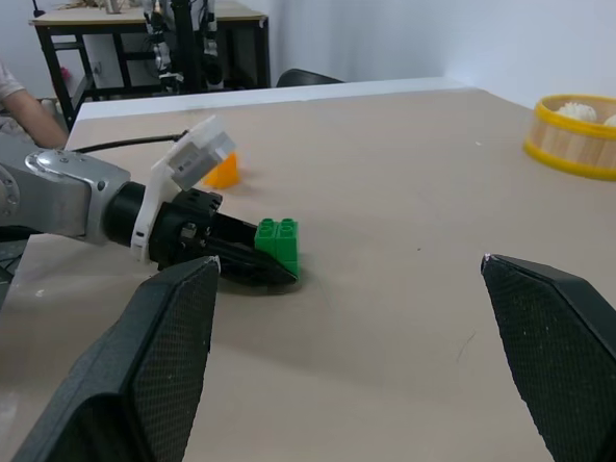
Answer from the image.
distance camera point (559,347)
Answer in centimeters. 7.2 cm, roughly.
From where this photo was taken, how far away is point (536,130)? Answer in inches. 21.4 in from the camera.
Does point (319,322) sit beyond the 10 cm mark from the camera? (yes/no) yes
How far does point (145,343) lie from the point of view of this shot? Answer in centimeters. It's roughly 6.3 cm from the lens.
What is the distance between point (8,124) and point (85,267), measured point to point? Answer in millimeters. I get 1043 mm.
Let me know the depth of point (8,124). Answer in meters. Somewhere near 1.104 m.
